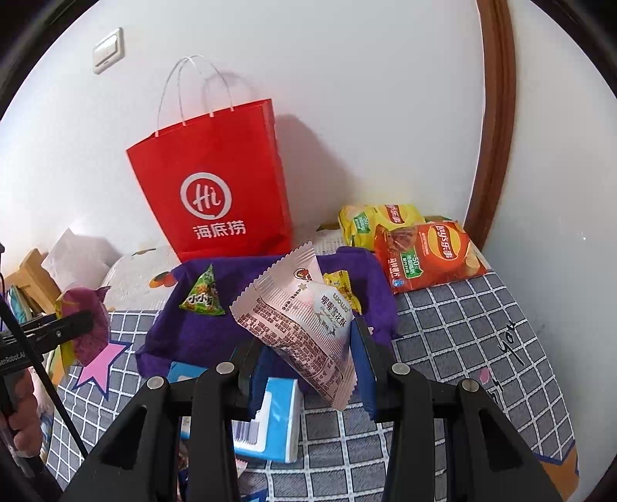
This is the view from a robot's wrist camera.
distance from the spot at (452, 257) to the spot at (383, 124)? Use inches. About 10.9 in.
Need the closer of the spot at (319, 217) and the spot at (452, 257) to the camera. The spot at (452, 257), by the look of it.
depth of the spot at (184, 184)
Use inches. 12.0 in or so.
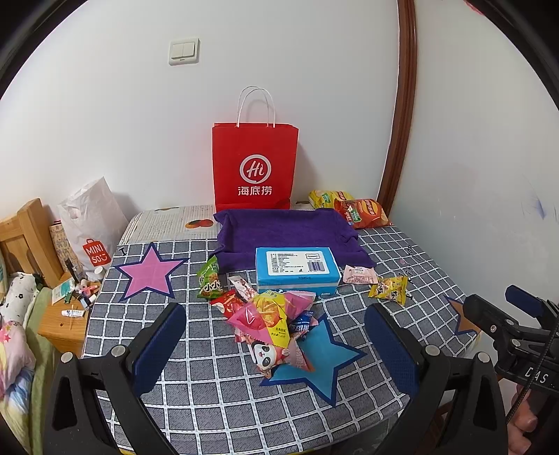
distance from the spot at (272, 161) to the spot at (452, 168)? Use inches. About 23.9 in.
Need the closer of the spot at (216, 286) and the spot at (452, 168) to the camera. The spot at (216, 286), by the look of it.
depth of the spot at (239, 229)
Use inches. 22.7 in or so.
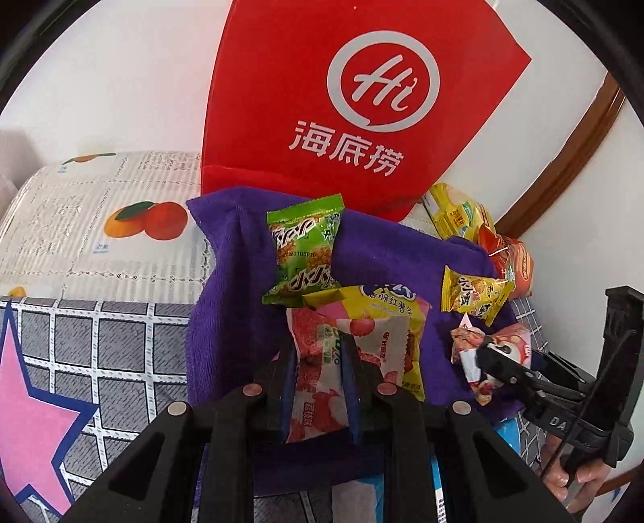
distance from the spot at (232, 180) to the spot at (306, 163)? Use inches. About 2.5 in.
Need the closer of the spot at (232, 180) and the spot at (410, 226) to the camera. The spot at (232, 180), by the look of it.
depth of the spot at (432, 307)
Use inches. 9.5 in or so.
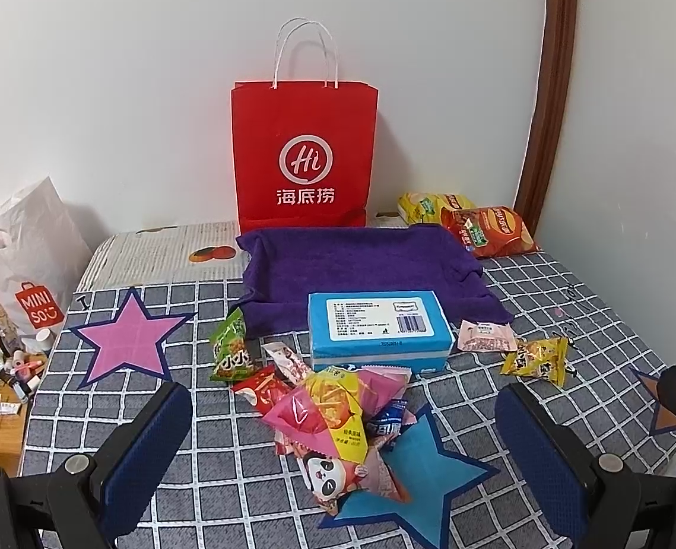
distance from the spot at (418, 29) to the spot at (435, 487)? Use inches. About 28.9 in.
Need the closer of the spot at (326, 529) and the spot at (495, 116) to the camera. The spot at (326, 529), by the look of it.
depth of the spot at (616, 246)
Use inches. 24.0 in or so.
